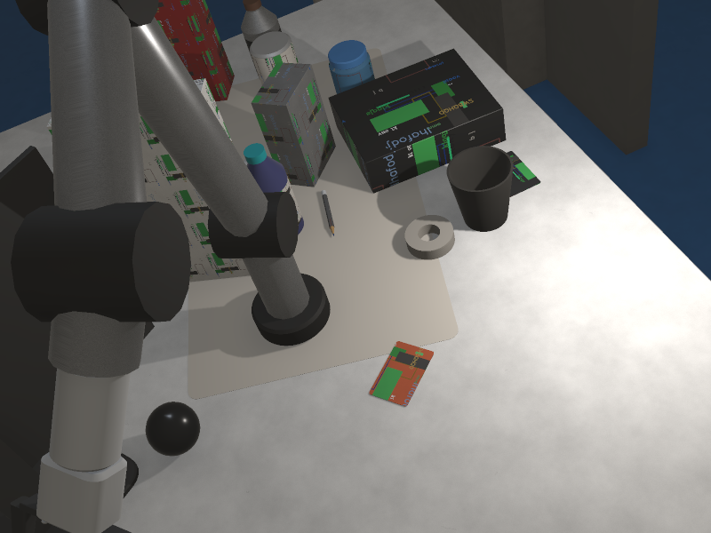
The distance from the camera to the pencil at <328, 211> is 124.9 cm.
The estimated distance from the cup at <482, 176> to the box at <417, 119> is 15.3 cm.
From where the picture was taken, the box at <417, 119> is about 125.7 cm away.
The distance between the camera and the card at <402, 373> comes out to 104.1 cm.
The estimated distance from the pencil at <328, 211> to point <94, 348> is 74.0 cm.
